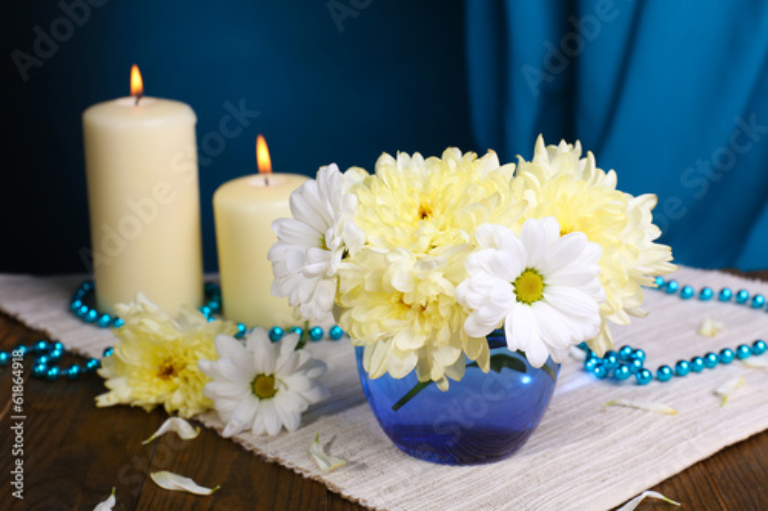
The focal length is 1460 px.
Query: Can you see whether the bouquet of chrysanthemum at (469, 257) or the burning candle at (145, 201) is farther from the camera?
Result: The burning candle lies farther out.
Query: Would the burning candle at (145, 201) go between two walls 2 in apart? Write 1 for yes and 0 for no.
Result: 0
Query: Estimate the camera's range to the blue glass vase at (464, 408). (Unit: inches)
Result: 31.5 in, roughly.
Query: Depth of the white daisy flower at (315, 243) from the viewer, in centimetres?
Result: I'd estimate 77.5 cm.
